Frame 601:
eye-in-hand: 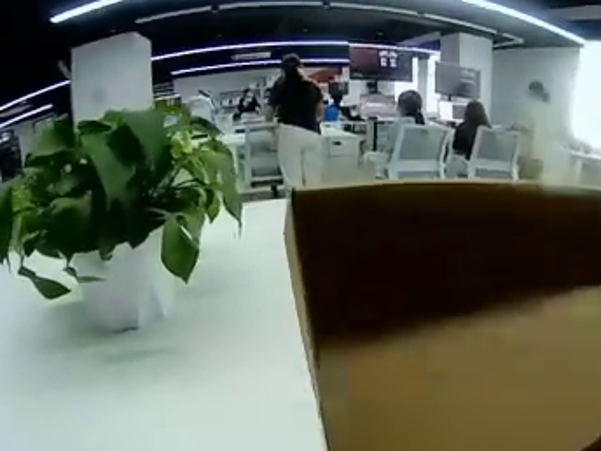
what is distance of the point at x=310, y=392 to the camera 0.34 m
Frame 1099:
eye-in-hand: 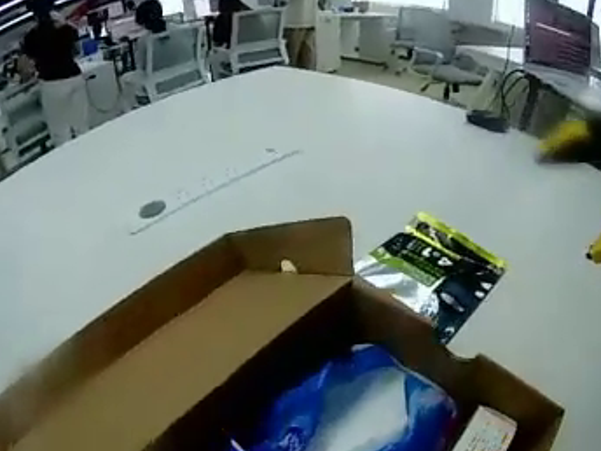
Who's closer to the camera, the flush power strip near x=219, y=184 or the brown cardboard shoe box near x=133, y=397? the brown cardboard shoe box
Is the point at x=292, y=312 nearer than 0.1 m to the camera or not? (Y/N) N
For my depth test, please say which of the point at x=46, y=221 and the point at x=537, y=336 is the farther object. the point at x=46, y=221
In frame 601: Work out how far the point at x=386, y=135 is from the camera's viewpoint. 2.72 m
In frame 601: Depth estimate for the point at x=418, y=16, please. 4.72 m
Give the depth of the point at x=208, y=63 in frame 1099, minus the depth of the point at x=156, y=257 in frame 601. 2.27 m
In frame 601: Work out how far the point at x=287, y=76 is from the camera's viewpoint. 2.66 m
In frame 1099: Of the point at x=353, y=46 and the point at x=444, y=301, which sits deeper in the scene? the point at x=353, y=46
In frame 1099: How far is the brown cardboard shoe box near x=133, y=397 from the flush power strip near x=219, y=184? 0.36 m
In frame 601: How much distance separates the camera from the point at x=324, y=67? 6.07 m
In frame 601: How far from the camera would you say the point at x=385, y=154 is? 2.73 m
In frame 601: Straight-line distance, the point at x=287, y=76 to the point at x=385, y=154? 0.96 m
